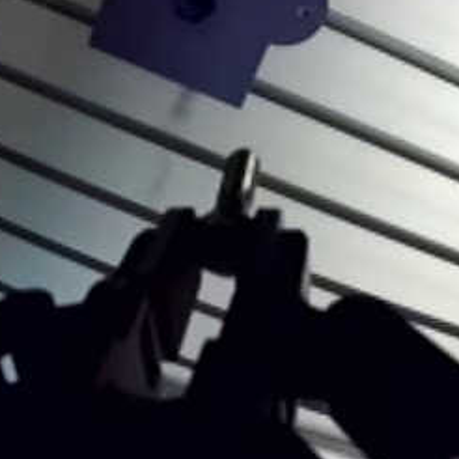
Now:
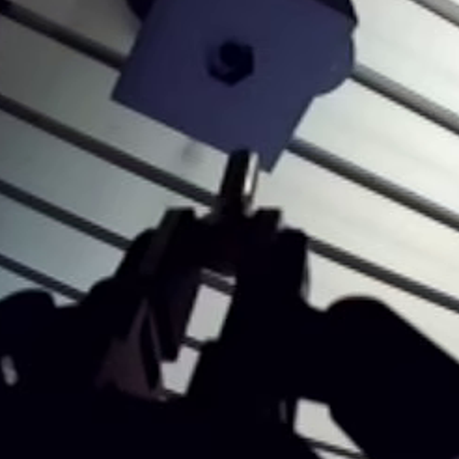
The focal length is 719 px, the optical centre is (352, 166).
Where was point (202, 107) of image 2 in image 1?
[172, 48]
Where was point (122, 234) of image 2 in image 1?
[125, 196]
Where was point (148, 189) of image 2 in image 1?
[147, 149]
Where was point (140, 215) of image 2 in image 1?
[141, 176]
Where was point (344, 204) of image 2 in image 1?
[334, 155]
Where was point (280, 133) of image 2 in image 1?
[247, 69]
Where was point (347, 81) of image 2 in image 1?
[323, 28]
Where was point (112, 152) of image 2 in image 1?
[110, 114]
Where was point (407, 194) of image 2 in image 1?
[398, 144]
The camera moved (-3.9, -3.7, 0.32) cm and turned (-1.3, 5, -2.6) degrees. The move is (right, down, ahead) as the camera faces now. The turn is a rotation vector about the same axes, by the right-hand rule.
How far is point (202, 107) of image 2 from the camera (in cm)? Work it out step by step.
Match in image 1: (172, 48)
Lens distortion: too large to triangulate
Estimated depth ≈ 28.3 cm
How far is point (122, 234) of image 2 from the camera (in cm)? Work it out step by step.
Match in image 1: (125, 196)
Lens distortion: too large to triangulate
Estimated depth ≈ 38.7 cm
